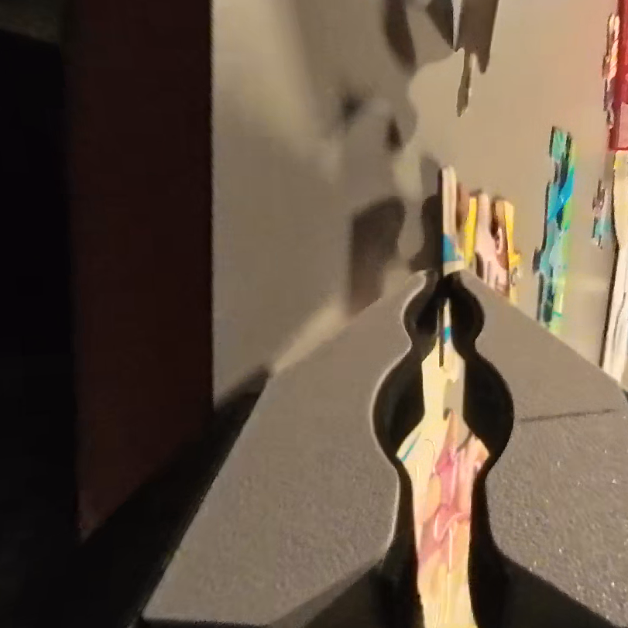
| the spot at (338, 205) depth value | 14 centimetres |
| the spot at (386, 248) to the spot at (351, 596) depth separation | 9 centimetres |
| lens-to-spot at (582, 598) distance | 6 centimetres |
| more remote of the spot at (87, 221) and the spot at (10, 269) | The spot at (10, 269) |
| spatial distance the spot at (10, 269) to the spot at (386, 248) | 8 centimetres |
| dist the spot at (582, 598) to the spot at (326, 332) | 8 centimetres |
